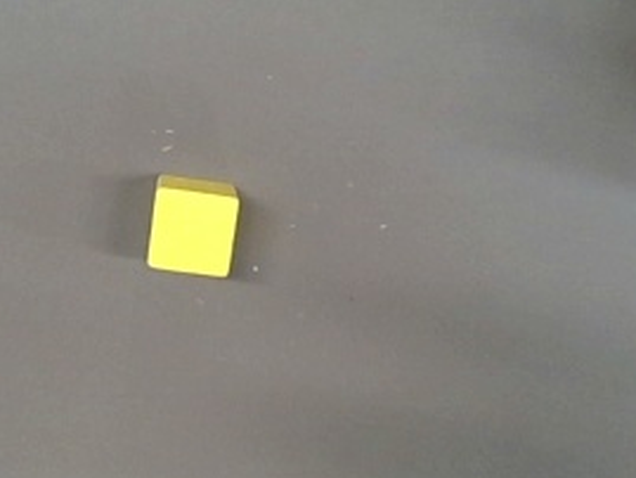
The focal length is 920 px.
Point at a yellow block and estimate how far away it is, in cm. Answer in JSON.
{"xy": [192, 237], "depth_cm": 54.5}
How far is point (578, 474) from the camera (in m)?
0.626
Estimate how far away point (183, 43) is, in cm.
56.9
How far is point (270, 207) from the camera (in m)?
0.591
